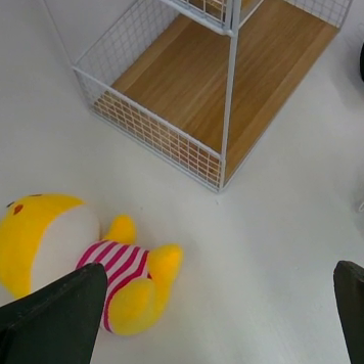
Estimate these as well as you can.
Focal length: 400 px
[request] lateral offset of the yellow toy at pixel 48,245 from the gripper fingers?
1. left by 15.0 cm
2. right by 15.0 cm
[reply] 1.
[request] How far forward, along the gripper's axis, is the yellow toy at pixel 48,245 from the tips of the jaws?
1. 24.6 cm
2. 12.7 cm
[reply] 2.
